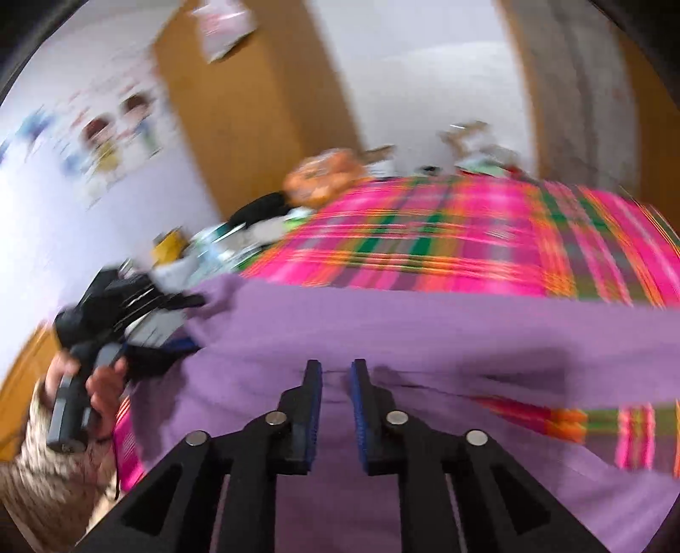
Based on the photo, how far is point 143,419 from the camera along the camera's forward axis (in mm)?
205

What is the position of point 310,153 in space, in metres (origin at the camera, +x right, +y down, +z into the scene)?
(-0.110, -0.612, 0.974)

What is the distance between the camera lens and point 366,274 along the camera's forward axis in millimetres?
299

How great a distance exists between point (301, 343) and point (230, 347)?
0.08 m

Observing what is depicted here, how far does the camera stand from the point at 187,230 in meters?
1.34

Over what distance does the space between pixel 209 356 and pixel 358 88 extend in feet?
4.90

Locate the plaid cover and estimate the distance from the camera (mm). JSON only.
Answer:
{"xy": [446, 238], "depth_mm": 306}

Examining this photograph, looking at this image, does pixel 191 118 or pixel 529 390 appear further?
pixel 191 118

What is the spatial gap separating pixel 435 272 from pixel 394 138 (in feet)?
4.26

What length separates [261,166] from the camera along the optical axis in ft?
3.52

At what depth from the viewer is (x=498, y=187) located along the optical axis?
0.39m

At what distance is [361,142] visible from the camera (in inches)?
51.17

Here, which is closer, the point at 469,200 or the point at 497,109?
the point at 469,200

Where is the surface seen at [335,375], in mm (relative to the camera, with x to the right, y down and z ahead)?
(-1, 56, 187)

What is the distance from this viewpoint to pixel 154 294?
210mm

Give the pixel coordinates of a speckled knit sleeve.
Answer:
[43,476]

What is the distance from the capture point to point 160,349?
0.25 meters

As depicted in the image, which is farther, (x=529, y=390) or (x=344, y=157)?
(x=344, y=157)

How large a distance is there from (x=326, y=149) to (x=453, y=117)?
0.67 meters
